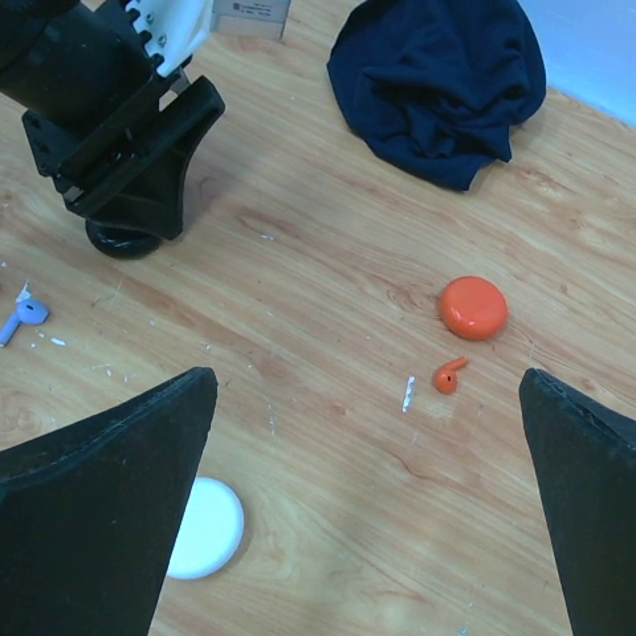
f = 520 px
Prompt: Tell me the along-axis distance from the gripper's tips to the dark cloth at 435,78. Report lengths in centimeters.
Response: approx. 33.8 cm

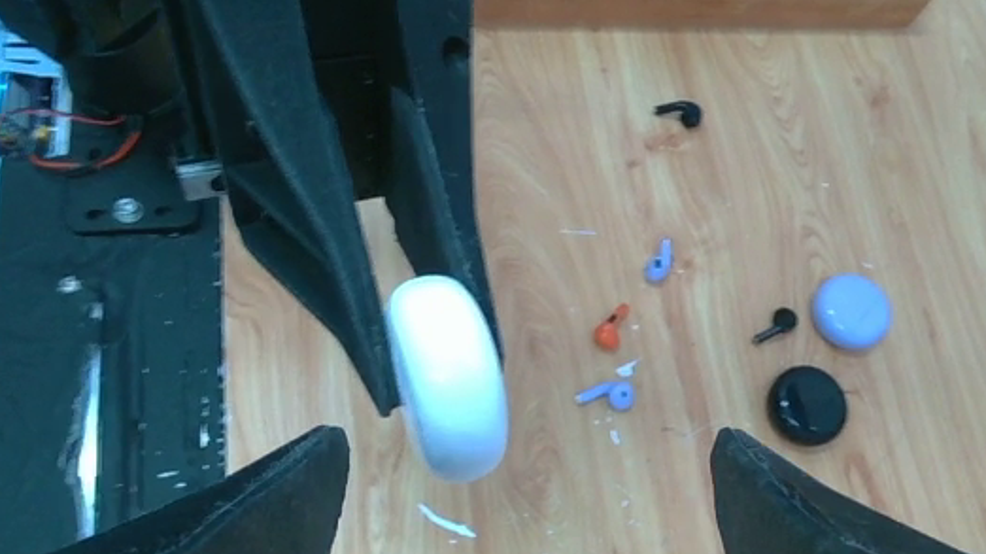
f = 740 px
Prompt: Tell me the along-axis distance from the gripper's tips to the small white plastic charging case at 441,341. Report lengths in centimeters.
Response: approx. 2.1 cm

